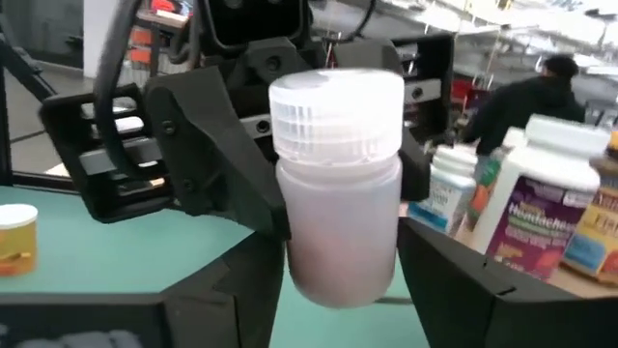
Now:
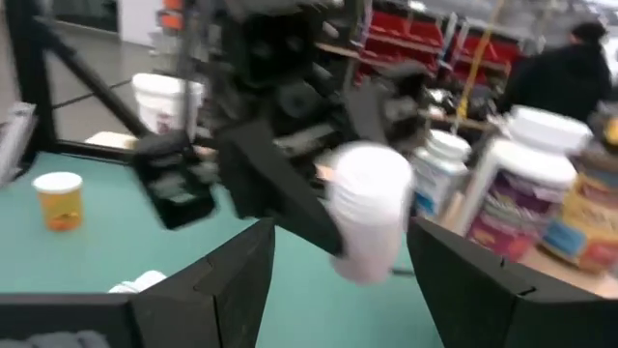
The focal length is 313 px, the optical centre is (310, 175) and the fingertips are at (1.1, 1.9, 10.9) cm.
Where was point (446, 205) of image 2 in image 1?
[458, 221]
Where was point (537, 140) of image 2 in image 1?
[558, 145]
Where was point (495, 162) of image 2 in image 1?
[515, 170]
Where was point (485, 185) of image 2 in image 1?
[507, 195]
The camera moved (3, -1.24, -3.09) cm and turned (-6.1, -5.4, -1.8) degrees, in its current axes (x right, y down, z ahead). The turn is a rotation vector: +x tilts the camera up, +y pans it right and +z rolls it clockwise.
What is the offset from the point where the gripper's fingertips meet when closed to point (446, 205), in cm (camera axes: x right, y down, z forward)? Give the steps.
In image 1: (458, 221)
Lens distortion: small
Corrected for the turn = (458, 221) rotated by (6.1, 5.4, 1.8) degrees = (493, 194)
Parallax in x = 493 - 446 = 47 px
Pixels from centre = 493 - 310 = 183 px
Depth = (focal length * move right - pixels from centre * move ahead) / parallax = (313 * 3 - 183 * (-3.09)) / 47 = (939 - (-565.47)) / 47 = 1504.47 / 47 = 32.0 cm
Right of the camera = (x - centre x) * depth / focal length = (446 - 310) * 32.0 / 313 = 13.9 cm
Down from the camera = (y - centre y) * depth / focal length = (205 - 175) * 32.0 / 313 = 3.1 cm
From the fingertips = (right, down, depth) - fingertips = (13.9, 3.1, 32.0) - (1.1, 1.9, 10.9) = (12.8, 1.2, 21.1) cm
Between the fingers? no
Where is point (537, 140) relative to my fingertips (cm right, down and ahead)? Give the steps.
In image 1: (558, 145)
Lens distortion: small
Corrected for the turn = (558, 145) rotated by (6.1, 5.4, 1.8) degrees = (616, 116)
Parallax in x = 616 - 537 = 79 px
Pixels from centre = 616 - 310 = 306 px
Depth = (focal length * move right - pixels from centre * move ahead) / parallax = (313 * 3 - 306 * (-3.09)) / 79 = (939 - (-945.54)) / 79 = 1884.54 / 79 = 23.9 cm
Right of the camera = (x - centre x) * depth / focal length = (537 - 310) * 23.9 / 313 = 17.3 cm
Down from the camera = (y - centre y) * depth / focal length = (140 - 175) * 23.9 / 313 = -2.7 cm
From the fingertips = (right, down, depth) - fingertips = (17.3, -2.7, 23.9) - (1.1, 1.9, 10.9) = (16.2, -4.6, 13.0) cm
Between the fingers? no
